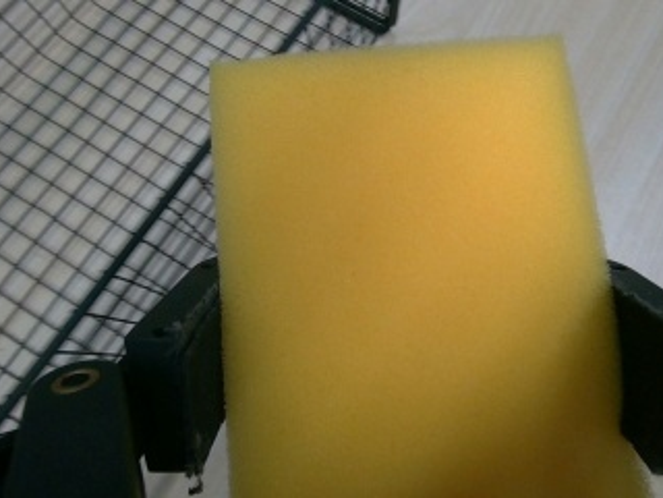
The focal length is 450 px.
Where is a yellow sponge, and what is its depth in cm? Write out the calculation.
Pixel: (405, 258)
Endpoints: (221, 289), (606, 266)
Apparent span = √((606 - 221)² + (289 - 266)²) = 386 px
True span ≈ 6.9 cm
Distance = focal length × true span / apparent span = 450 × 6.9 / 386 = 8.0 cm
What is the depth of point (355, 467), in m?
0.073
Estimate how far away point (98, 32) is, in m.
0.235
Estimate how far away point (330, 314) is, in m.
0.076
